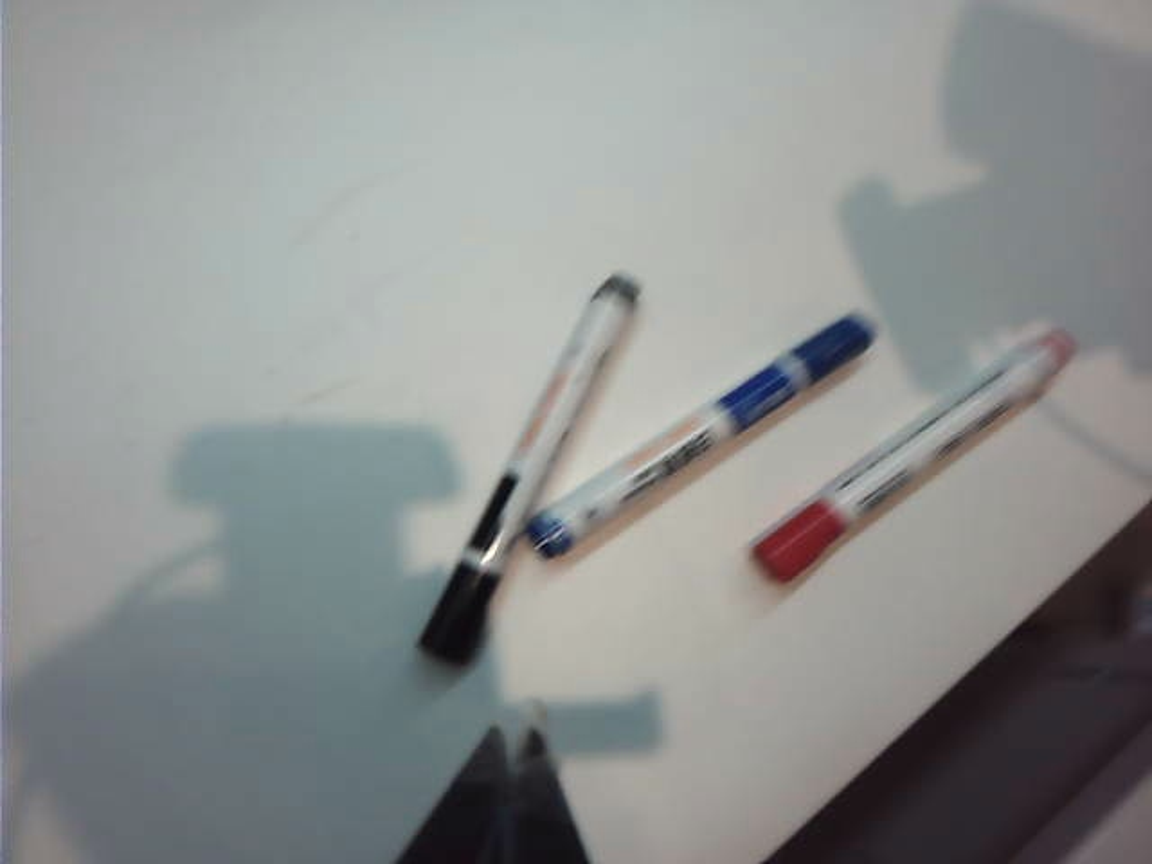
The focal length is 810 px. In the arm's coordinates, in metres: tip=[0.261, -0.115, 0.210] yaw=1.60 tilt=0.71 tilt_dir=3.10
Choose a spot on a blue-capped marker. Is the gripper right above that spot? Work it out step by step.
Blue-capped marker: at (594, 503)
Going straight down, the gripper lands at: (528, 653)
Offset right in the picture ≈ 0.020 m
Offset up in the picture ≈ 0.049 m
Picture right, in the arm's axes = (cos(yaw), sin(yaw)) = (cos(1.60), sin(1.60)) = (-0.029, 1.000)
Picture up, in the arm's axes = (-sin(yaw), cos(yaw)) = (-1.000, -0.029)
Move = offset right * picture right + offset up * picture up = 0.020 * (-0.029, 1.000) + 0.049 * (-1.000, -0.029) = (-0.050, 0.019) m
New position = tip + move = (0.261, -0.115) + (-0.050, 0.019) = (0.211, -0.096) m
Length of the move = sqrt((-0.050)^2 + 0.019^2) = 0.053 m
Lined up (within 0.02 m)? 0.053 >= 0.02, so no
